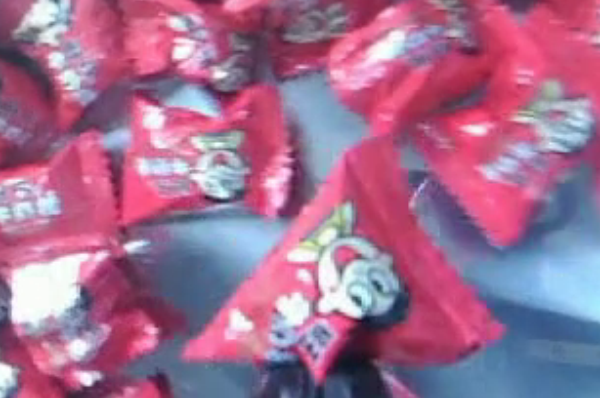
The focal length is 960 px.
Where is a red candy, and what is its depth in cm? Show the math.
Pixel: (194, 160)
Edge pixels: (124, 159), (292, 150)
Span in pixels = √((292 − 124)² + (159 − 150)²) = 168 px
Real span ≈ 3.7 cm
Distance from the camera = focal length × real span / span in pixels = 960 × 3.7 / 168 = 21.1 cm
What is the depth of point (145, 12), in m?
0.200
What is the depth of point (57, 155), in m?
0.214
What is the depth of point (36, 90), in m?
0.213
